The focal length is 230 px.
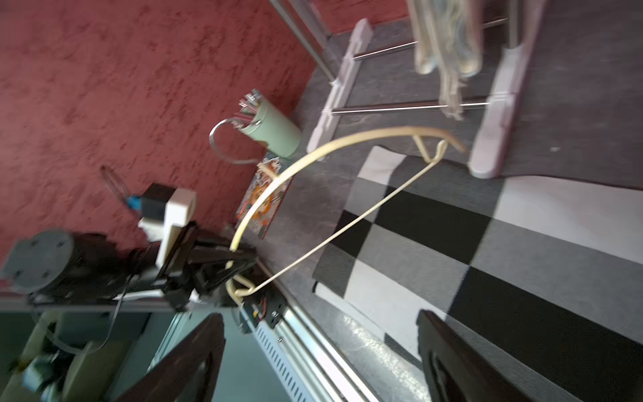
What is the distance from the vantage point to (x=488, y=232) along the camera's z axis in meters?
0.329

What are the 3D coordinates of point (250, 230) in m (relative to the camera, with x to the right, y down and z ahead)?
(-0.211, 0.097, 0.706)

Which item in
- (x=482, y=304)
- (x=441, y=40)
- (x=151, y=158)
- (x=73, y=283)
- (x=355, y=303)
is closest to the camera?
(x=73, y=283)

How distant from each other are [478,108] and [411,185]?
6.12 inches

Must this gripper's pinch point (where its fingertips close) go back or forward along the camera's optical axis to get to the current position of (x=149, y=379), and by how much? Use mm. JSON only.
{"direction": "back", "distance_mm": 33}

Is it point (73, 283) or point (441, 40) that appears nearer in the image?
point (73, 283)

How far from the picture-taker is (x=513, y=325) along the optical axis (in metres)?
0.284

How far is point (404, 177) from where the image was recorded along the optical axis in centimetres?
43.1

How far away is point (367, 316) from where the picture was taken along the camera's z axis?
15.64 inches

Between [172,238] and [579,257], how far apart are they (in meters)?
0.484

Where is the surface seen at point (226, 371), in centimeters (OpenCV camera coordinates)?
(-23.2, 41.3, 57.4)

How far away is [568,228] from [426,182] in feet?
0.594

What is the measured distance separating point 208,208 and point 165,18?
48.4cm

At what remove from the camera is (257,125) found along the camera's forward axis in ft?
1.965

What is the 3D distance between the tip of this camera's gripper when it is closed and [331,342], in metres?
0.394

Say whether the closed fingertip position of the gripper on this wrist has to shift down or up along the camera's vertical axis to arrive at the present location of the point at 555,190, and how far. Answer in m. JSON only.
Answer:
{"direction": "up", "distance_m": 0.058}

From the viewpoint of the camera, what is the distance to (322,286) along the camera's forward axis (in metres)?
0.473

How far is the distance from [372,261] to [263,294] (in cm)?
29.9

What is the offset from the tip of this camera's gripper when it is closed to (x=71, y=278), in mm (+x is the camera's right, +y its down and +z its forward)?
(-250, 26, 133)

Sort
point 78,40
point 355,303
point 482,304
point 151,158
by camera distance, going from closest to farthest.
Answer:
point 482,304, point 355,303, point 78,40, point 151,158

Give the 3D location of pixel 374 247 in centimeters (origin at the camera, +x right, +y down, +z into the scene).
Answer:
(10.7, 8.9, 42.9)

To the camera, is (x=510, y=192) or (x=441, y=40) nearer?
(x=441, y=40)

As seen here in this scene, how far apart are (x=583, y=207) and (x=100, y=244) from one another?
0.571 meters

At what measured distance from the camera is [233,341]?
59.2 cm

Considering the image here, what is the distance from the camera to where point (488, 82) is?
403mm

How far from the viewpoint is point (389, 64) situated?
56.8cm
